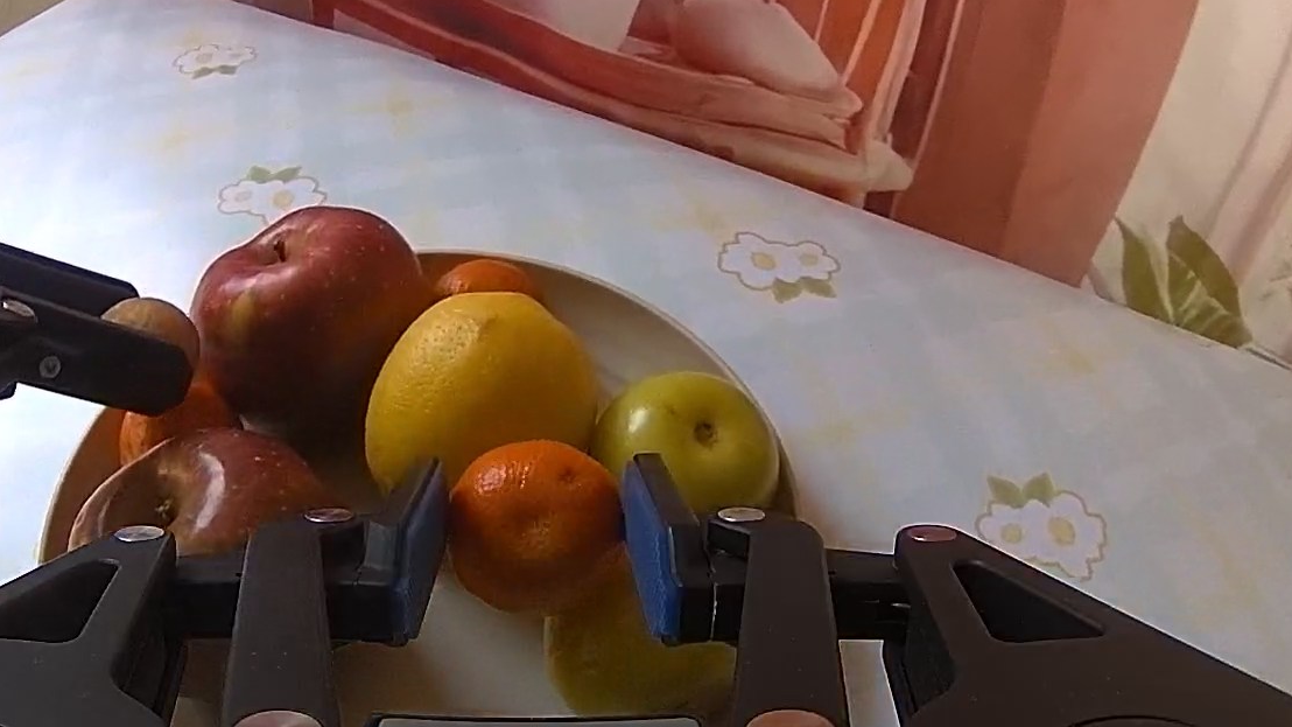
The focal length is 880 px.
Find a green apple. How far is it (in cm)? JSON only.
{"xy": [702, 424], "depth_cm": 20.3}
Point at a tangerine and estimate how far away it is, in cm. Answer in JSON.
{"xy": [533, 518], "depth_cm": 13.3}
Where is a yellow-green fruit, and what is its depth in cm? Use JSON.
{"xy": [489, 371], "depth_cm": 19.8}
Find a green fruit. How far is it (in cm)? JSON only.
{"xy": [611, 665], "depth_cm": 16.4}
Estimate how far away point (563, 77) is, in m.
0.50
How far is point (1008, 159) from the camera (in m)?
0.40
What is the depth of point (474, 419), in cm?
19.5
